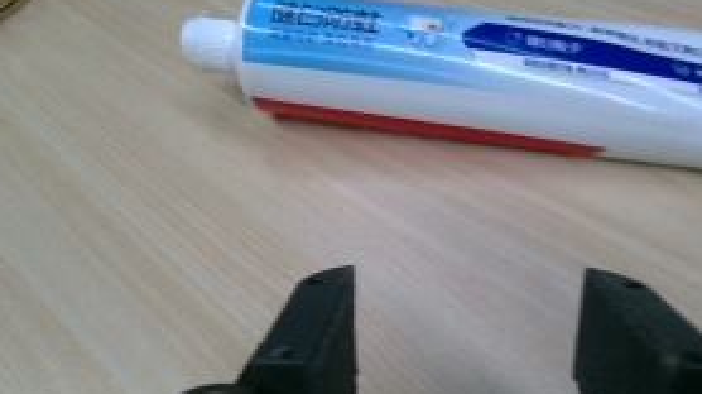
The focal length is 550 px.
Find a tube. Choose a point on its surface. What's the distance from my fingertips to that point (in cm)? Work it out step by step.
Where the fingertips would meet: pixel (456, 299), depth: about 11.2 cm
Tube: pixel (627, 92), depth: about 14.9 cm
Forward = object depth - fingertip depth = 14.9 - 11.2 = 3.7 cm
Right of the fingertips: about 4.9 cm
Down from the fingertips: about -5.4 cm
Total distance = sqrt(forward^2 + right^2 + down^2) = sqrt(3.7^2 + 4.9^2 + (-5.4)^2) = 8.2 cm
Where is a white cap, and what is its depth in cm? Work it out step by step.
Position in the image: (210, 41)
Edge pixels: (208, 69), (214, 16)
Apparent span = sqrt((214 - 208)^2 + (69 - 16)^2) = 53 px
Real span: about 1.6 cm
Distance = focal length * real span / apparent span = 550 * 1.6 / 53 = 16.6 cm
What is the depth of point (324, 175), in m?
0.172
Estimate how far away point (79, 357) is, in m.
0.145
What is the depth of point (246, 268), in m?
0.156
